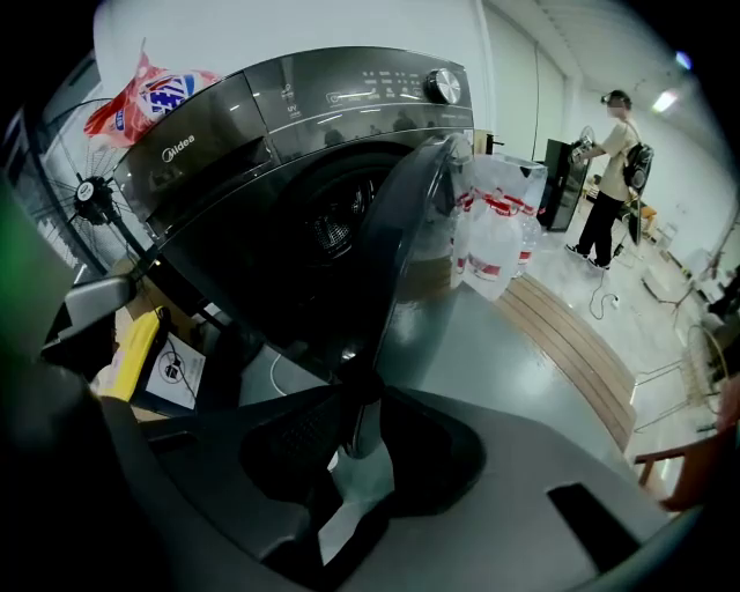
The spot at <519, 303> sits 801 mm from the camera.
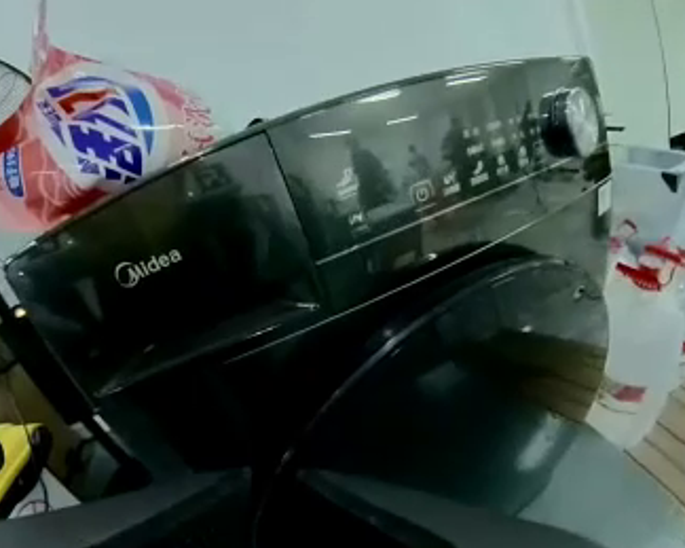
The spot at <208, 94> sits 772 mm from the camera.
